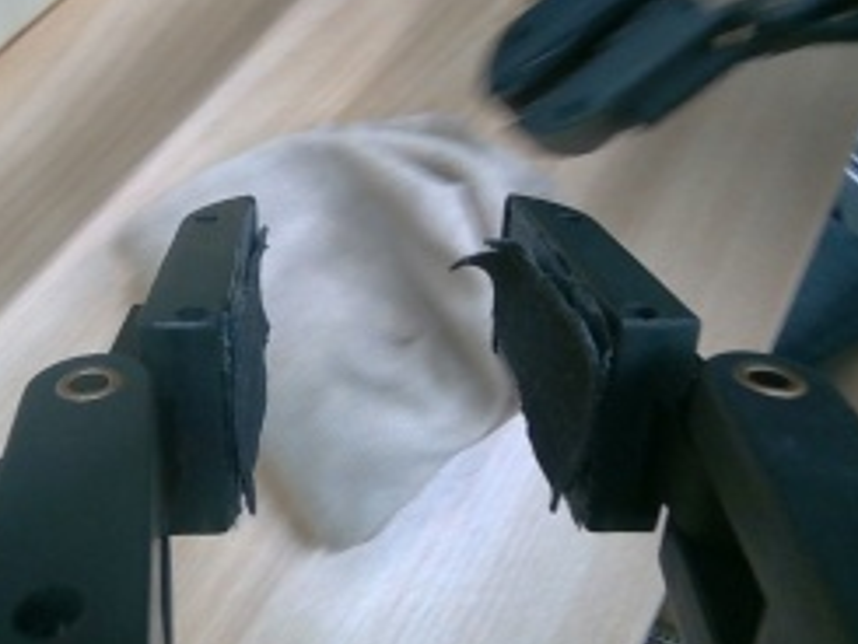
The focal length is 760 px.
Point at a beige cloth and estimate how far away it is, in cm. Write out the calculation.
Pixel: (344, 442)
Edge pixels: (285, 142), (472, 438)
Size in pixels = √((472 - 285)² + (438 - 142)²) = 350 px
Actual size ≈ 8.7 cm
Depth = focal length · actual size / size in pixels = 760 · 8.7 / 350 = 18.9 cm
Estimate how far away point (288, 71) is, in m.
0.207
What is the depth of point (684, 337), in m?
0.076
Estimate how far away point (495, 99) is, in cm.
13.9
